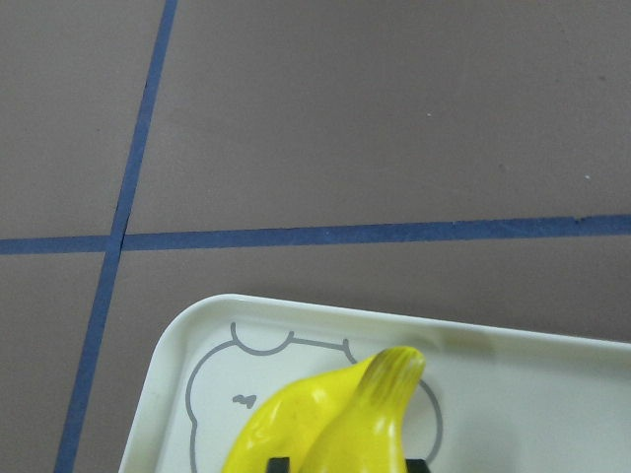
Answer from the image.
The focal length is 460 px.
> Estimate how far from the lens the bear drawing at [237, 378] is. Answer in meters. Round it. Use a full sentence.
The photo places the bear drawing at [237, 378] at a depth of 0.21 metres.
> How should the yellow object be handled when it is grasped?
Grip it gently around its middle
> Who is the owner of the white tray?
The owner of the white tray cannot be determined from the photo.
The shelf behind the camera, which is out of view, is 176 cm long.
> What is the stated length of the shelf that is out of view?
176 cm
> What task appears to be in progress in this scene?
Picking or placing a banana-like object
